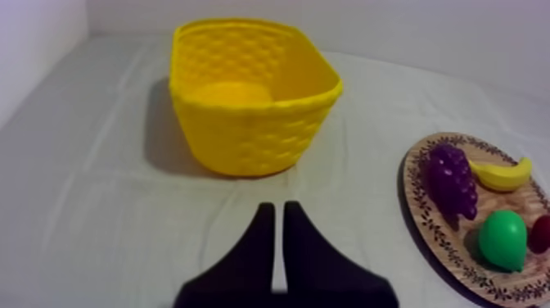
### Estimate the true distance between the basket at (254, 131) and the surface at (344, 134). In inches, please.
About 8.0 in.

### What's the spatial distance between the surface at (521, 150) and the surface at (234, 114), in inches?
About 23.7 in.

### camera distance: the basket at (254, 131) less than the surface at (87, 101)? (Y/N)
Y.

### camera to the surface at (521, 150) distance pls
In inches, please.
About 20.4 in.

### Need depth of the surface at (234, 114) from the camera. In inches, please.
About 11.7 in.

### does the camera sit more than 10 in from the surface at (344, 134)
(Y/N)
Y.

